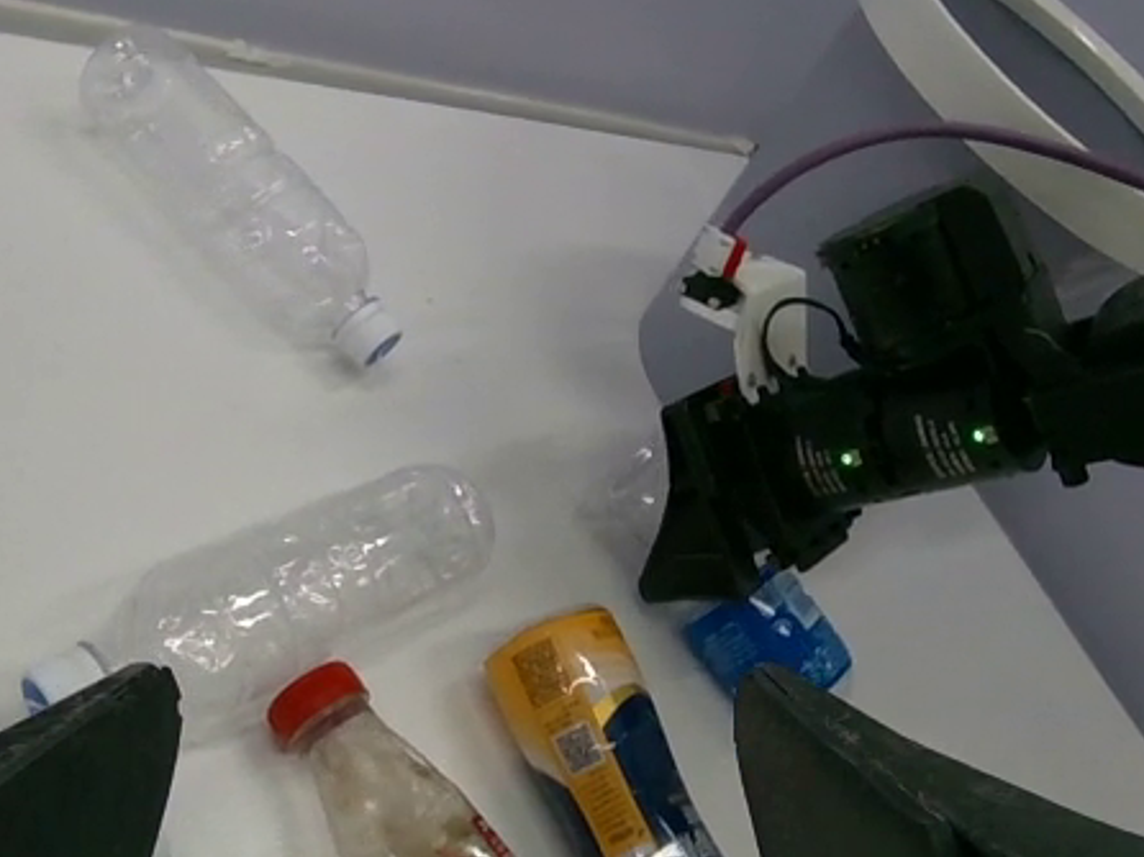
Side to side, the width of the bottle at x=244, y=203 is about sixty-six millimetres.
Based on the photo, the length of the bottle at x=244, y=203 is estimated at two hundred twenty-two millimetres.
